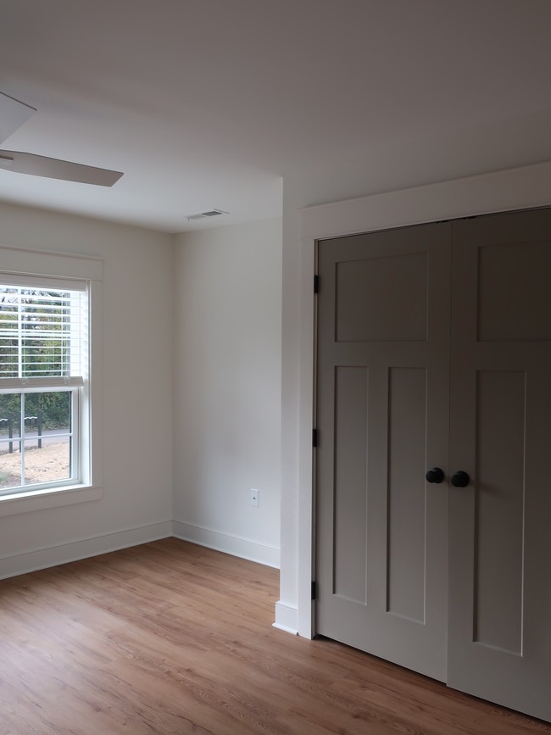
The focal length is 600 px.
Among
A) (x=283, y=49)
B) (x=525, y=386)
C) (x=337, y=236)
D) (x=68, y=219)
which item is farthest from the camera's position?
(x=68, y=219)

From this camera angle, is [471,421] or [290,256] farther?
[290,256]

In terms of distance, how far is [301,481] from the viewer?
10.7 ft

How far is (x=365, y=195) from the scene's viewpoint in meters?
3.02

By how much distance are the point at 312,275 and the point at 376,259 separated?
0.38 metres

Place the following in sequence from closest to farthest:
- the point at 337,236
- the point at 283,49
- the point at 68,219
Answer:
1. the point at 283,49
2. the point at 337,236
3. the point at 68,219

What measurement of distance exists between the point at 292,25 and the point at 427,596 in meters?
2.41

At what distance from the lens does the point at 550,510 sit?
2.44 metres

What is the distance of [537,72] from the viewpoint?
6.97ft

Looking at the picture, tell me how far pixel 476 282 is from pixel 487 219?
27 cm

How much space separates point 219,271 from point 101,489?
1.88 m

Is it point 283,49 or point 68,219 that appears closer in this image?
point 283,49

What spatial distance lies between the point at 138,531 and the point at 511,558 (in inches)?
123

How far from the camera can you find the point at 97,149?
2957mm

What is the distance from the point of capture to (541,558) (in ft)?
8.09

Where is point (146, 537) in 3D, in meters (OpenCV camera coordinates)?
(-1.04, 1.37, 4.86)

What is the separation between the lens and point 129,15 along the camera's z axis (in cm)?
176

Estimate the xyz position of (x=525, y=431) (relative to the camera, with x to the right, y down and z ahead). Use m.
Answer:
(1.04, 0.26, 2.51)

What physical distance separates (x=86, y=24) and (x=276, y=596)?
10.5 feet

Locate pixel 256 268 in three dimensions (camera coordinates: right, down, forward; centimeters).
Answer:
(-14, -73, 441)

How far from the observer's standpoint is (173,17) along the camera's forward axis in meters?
1.77

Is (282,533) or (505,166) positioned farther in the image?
(282,533)

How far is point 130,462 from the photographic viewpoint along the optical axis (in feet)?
15.6
